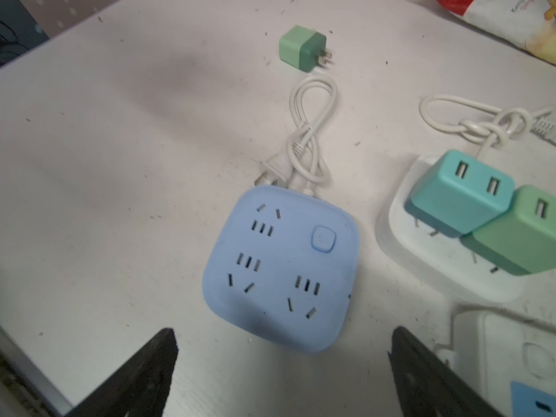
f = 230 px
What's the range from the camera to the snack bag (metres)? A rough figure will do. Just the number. 0.29
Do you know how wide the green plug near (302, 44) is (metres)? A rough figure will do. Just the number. 0.06
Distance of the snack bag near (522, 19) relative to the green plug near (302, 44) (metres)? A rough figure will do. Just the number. 0.28
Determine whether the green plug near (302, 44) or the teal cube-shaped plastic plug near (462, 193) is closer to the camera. teal cube-shaped plastic plug
